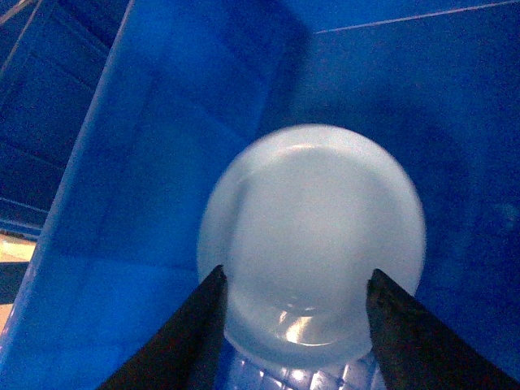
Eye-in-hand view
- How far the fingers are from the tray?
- approx. 0.183 meters
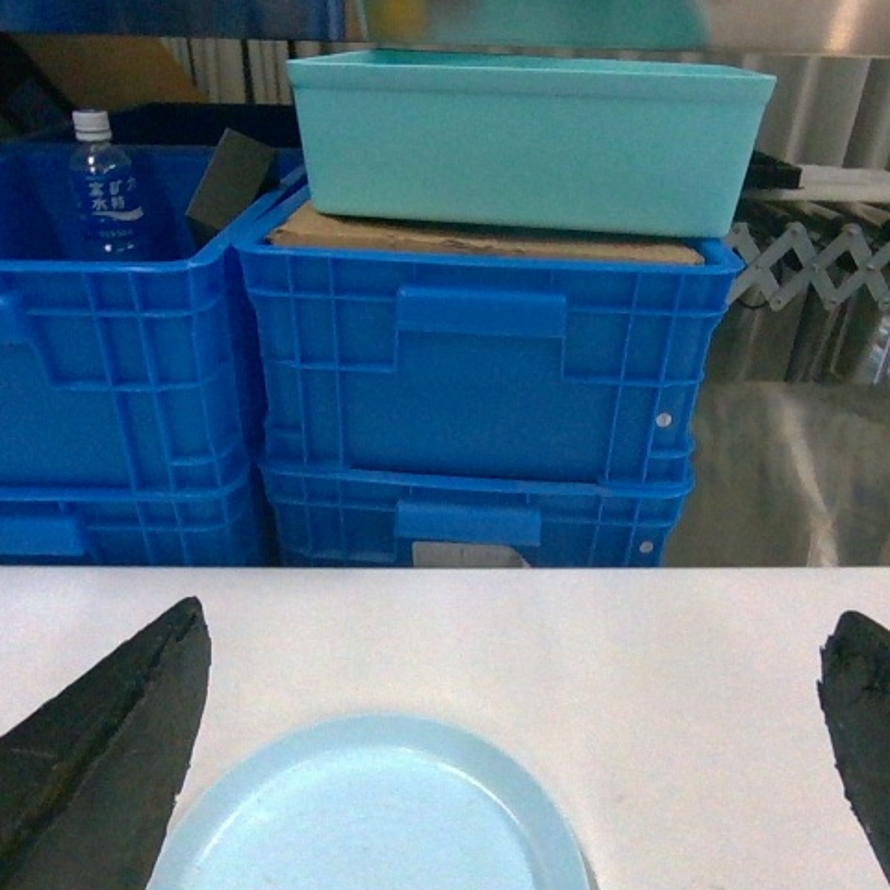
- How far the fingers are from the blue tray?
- approx. 0.297 meters
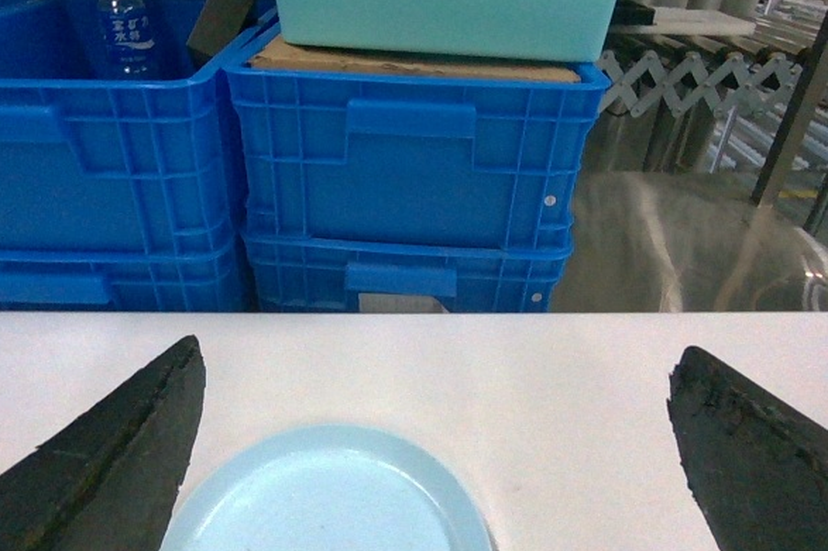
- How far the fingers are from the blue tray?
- approx. 0.297 meters
